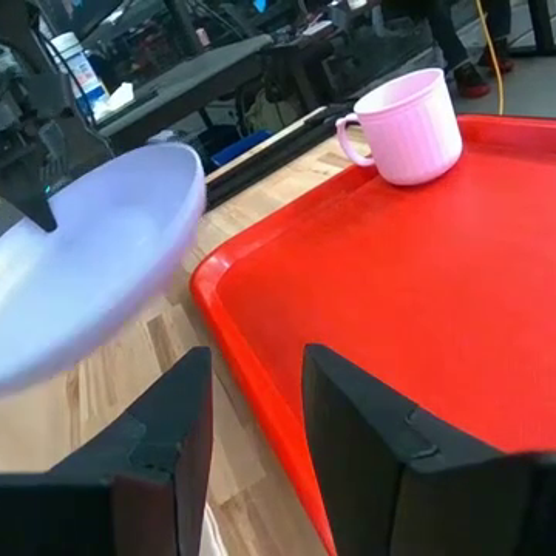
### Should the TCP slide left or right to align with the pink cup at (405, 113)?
right

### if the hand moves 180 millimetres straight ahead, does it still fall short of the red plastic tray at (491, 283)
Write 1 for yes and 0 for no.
1

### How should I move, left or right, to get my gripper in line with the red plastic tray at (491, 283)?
right

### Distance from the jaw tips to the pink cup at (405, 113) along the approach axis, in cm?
39.6

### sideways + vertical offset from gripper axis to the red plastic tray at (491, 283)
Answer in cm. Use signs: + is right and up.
(18.8, -6.9)

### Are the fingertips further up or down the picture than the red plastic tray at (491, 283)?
down

